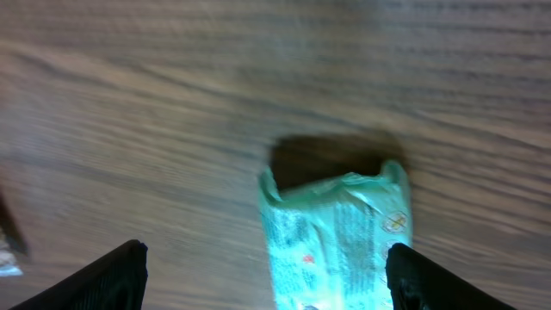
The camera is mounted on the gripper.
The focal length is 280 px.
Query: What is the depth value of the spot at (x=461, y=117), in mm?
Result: 124 mm
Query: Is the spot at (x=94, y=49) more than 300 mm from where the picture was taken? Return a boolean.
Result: false
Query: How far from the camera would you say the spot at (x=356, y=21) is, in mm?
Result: 116 mm
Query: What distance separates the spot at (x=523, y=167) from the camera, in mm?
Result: 129 mm
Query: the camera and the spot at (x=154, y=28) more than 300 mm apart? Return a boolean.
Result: false
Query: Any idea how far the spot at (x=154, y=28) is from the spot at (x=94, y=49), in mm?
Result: 38 mm
